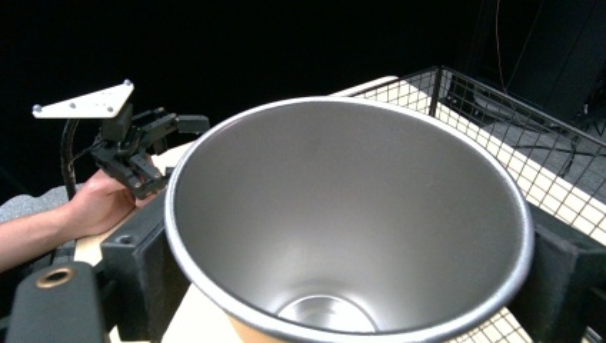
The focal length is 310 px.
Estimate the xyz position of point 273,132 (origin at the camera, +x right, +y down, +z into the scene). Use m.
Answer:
(-0.009, -0.013, 0.101)

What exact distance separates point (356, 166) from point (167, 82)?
35.01 inches

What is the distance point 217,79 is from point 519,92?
53.35 inches

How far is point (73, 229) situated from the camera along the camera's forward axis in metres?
0.387

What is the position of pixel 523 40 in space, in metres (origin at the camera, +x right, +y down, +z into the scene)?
(0.941, -0.555, 1.310)

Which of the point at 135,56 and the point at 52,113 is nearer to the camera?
the point at 52,113

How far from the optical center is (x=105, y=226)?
409 mm

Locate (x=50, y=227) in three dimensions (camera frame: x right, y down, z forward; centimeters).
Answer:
(-30.8, 6.9, 37.7)

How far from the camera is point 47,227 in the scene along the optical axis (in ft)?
1.232

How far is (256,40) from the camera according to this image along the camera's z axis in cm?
90.9

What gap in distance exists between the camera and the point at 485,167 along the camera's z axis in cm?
8.0

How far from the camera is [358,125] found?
105 mm

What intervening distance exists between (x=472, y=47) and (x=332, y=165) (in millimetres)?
1426

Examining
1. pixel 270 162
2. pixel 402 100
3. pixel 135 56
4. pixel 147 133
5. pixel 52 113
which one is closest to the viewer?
pixel 270 162

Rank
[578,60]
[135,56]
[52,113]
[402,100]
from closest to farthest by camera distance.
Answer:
1. [52,113]
2. [402,100]
3. [135,56]
4. [578,60]

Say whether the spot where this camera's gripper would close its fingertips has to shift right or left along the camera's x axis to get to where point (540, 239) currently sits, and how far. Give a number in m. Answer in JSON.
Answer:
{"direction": "right", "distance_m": 0.041}

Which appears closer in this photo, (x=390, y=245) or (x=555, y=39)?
(x=390, y=245)

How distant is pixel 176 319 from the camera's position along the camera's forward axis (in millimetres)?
319

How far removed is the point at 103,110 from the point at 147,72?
1.961 feet

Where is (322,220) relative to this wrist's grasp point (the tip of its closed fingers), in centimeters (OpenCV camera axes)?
(-0.1, 1.3, 1.3)

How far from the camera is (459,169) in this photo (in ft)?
0.287

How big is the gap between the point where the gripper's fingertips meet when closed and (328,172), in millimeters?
7

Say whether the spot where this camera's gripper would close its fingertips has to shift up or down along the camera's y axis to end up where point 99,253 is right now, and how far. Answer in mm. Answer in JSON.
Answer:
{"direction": "down", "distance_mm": 98}

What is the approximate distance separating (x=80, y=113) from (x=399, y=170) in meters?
0.329

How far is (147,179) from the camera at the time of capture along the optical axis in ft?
1.103

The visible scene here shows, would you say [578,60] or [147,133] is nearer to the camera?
[147,133]

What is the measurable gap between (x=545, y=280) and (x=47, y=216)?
1.575 feet
